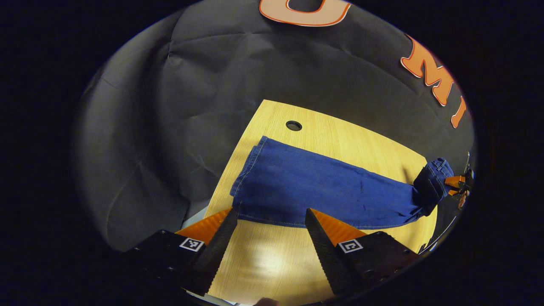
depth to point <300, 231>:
20.9 centimetres
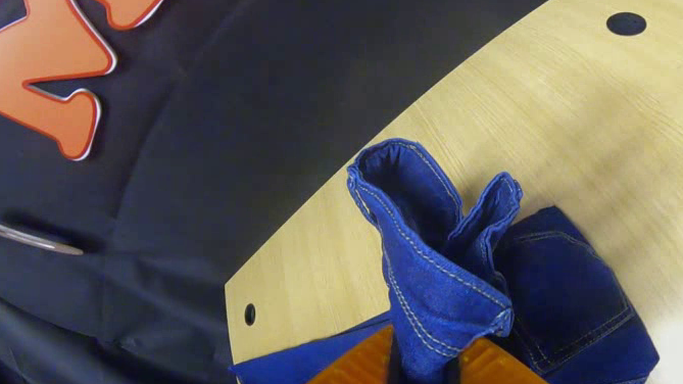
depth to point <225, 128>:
40.6 centimetres
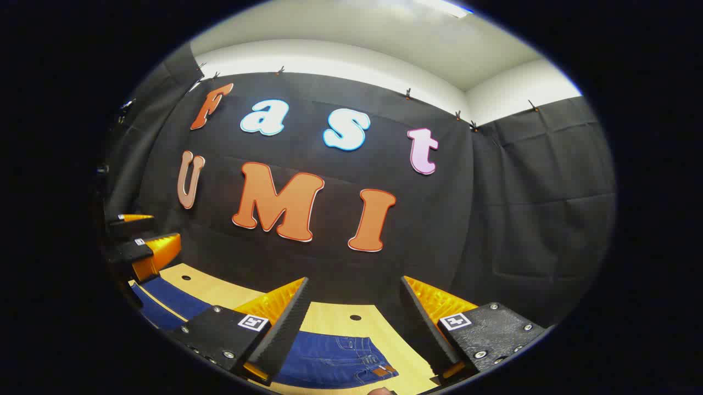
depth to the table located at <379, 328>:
58.2 centimetres
